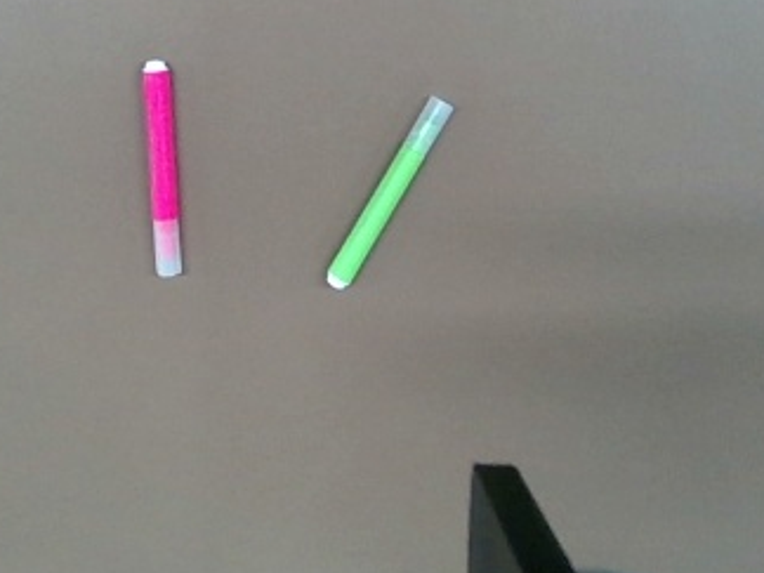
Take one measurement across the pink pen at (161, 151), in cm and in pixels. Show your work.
Real size ~ 13.4 cm
Endpoints: (155, 60), (170, 276)
Size in the image = sqrt((170 - 155)**2 + (276 - 60)**2) = 217 px
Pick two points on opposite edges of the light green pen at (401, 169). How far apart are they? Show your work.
Real size ~ 13.0 cm
Endpoints: (334, 285), (442, 102)
Size in the image = sqrt((442 - 334)**2 + (285 - 102)**2) = 212 px
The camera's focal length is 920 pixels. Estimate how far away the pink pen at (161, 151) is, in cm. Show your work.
Depth = focal length * real size / size in the image = 920 * 13.4 / 217 = 56.8 cm
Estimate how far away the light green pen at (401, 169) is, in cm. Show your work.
Depth = focal length * real size / size in the image = 920 * 13.0 / 212 = 56.4 cm
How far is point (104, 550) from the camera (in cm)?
60.8
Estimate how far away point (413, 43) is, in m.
0.553
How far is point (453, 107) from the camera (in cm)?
55.8
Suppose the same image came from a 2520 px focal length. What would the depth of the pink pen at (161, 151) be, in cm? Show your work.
Depth = focal length * real size / size in the image = 2520 * 13.4 / 217 = 155.6 cm
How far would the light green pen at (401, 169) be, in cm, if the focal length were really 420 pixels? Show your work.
Depth = focal length * real size / size in the image = 420 * 13.0 / 212 = 25.8 cm
